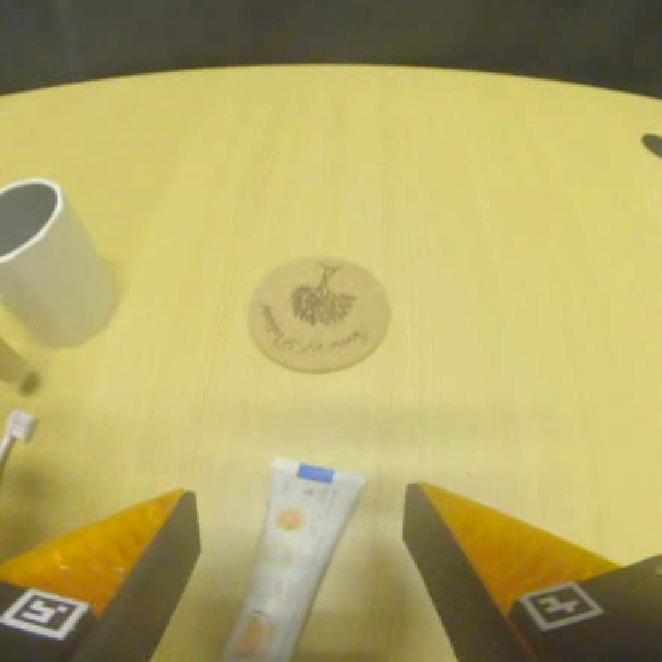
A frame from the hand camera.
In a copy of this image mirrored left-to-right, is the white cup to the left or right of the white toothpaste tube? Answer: right
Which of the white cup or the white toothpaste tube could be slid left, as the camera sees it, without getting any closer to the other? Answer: the white cup
